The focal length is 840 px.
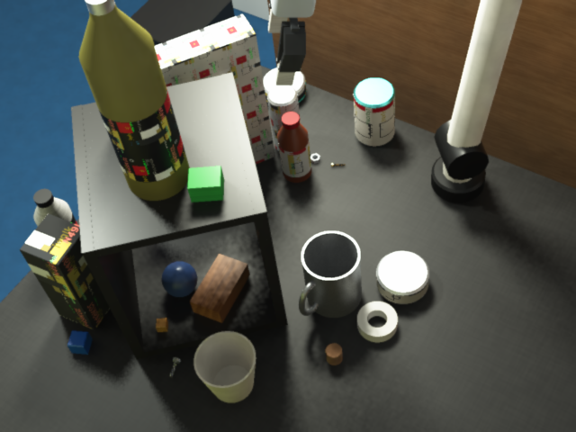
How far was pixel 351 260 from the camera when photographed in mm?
1351

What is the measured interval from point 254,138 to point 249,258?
0.230m

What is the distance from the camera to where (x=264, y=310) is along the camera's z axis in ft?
4.441

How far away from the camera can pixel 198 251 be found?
143.5cm

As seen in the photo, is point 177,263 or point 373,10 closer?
point 177,263

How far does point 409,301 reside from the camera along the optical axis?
1.347m

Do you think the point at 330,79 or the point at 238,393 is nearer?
the point at 238,393

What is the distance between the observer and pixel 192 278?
53.23 inches

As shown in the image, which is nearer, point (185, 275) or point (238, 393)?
point (238, 393)

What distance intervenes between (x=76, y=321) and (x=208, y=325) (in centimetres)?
22.4

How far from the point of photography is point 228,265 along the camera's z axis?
1.373 metres

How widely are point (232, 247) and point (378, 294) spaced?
0.260 m

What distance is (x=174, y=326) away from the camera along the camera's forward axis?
135.2 cm

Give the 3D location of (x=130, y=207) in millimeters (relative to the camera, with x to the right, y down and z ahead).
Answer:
(-214, -12, 1137)

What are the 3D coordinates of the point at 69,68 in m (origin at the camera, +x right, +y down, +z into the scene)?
(-0.825, -0.556, 3.181)

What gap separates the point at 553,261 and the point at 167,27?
5.895ft

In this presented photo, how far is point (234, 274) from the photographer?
1.360 metres

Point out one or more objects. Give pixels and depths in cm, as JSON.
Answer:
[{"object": "block", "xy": [206, 184], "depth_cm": 111.0}]
